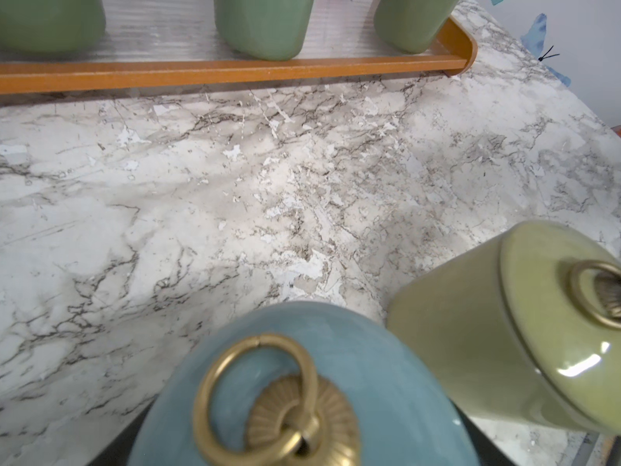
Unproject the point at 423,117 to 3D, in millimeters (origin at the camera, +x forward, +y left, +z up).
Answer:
(296, -123, 118)

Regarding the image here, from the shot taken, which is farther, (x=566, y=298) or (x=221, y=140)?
(x=221, y=140)

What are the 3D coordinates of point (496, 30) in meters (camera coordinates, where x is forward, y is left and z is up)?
(0.515, -0.346, 0.353)

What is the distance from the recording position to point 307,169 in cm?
20.7

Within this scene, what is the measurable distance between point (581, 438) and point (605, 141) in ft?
1.518

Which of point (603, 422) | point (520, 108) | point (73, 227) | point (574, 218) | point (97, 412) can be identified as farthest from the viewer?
point (520, 108)

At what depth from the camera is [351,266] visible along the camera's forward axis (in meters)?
0.182

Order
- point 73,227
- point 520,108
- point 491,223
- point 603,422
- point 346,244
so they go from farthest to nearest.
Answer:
point 520,108, point 491,223, point 346,244, point 73,227, point 603,422

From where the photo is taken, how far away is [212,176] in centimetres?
17.5

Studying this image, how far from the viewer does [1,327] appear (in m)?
0.107

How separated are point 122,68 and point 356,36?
0.267 metres

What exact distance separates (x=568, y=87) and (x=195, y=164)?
71.9 cm

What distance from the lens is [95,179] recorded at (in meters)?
0.148

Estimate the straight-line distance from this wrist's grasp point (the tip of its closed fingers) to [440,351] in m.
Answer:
0.072

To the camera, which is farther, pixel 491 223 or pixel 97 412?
pixel 491 223

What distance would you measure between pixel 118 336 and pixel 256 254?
0.261 feet

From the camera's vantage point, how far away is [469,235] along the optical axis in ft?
0.777

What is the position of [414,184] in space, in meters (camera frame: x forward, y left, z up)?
(0.243, -0.093, 0.041)

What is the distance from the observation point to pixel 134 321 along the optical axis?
0.125m

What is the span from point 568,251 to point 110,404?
0.200 meters

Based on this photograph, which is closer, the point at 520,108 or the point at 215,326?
the point at 215,326

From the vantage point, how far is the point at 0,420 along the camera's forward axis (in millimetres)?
95

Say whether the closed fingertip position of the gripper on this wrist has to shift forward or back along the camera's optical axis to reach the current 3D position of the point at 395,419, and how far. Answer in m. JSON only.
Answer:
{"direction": "back", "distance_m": 0.039}

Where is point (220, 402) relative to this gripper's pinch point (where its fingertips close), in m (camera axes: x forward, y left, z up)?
(-0.038, 0.014, 0.017)

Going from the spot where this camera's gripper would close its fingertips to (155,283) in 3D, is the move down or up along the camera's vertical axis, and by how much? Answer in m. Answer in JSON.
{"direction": "up", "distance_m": 0.026}

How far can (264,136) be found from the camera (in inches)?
8.14

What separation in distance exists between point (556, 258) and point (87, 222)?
0.718ft
